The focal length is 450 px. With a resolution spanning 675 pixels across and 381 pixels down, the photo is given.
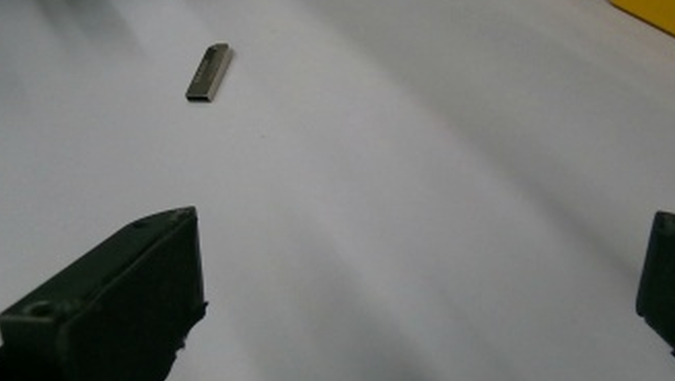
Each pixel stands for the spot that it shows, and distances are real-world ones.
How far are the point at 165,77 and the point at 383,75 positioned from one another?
0.373 ft

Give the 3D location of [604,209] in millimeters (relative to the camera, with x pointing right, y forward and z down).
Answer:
(97, 154, 7)

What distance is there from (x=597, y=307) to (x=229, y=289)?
0.408 ft

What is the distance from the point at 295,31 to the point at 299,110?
2.35 inches

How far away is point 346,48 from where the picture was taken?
0.228 m

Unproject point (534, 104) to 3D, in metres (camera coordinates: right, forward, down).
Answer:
(0.085, 0.187, -0.038)

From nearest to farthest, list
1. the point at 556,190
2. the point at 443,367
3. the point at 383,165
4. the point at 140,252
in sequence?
the point at 140,252
the point at 443,367
the point at 556,190
the point at 383,165

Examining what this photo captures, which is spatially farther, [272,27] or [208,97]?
[272,27]

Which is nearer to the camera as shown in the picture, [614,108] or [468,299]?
[468,299]

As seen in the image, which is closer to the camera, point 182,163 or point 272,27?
point 182,163

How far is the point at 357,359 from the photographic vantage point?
0.464ft

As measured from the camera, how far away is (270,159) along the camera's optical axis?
0.637ft

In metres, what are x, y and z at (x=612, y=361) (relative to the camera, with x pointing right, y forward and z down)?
(0.082, 0.127, 0.051)

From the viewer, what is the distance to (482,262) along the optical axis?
15.1cm

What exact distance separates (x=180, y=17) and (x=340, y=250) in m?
0.185

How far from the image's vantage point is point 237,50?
0.241m

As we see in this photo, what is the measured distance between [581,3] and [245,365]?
23.0 cm

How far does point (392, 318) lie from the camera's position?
0.481 ft

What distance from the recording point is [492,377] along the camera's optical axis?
0.131 meters

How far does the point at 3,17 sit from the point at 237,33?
6.51 inches

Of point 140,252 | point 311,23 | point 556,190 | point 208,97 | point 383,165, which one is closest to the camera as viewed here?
point 140,252

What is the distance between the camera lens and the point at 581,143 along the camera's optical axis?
17.2 centimetres

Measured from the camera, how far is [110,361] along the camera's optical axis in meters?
0.063
